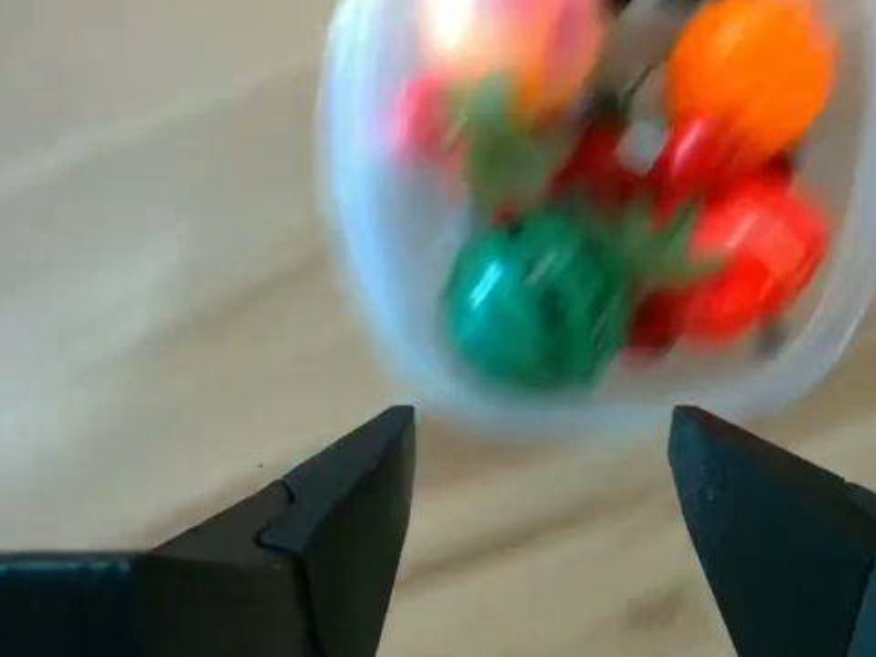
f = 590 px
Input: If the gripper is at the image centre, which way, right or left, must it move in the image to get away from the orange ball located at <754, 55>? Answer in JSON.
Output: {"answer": "left"}
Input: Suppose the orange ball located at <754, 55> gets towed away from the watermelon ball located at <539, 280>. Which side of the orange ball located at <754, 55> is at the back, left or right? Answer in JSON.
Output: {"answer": "left"}
